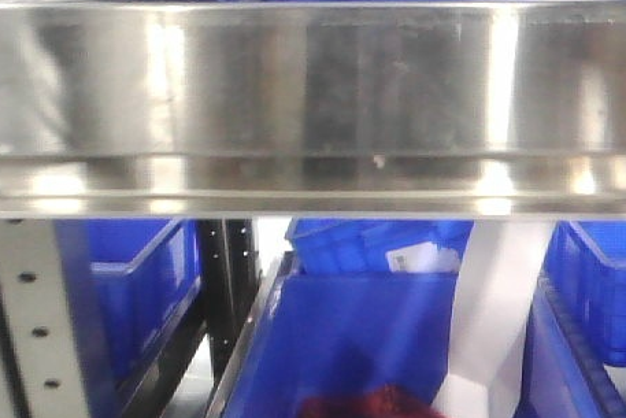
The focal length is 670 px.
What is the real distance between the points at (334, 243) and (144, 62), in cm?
67.1
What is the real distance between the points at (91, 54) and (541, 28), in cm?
20.3
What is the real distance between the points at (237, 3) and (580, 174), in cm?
18.8
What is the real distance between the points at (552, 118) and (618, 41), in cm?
4.3
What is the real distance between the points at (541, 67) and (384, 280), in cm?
66.5
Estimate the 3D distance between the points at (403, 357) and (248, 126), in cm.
69.6
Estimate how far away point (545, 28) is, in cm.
29.6
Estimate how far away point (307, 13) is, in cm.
29.9
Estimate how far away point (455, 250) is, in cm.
95.8
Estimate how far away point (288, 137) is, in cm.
31.4
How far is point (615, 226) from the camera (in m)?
1.379
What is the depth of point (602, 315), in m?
1.028
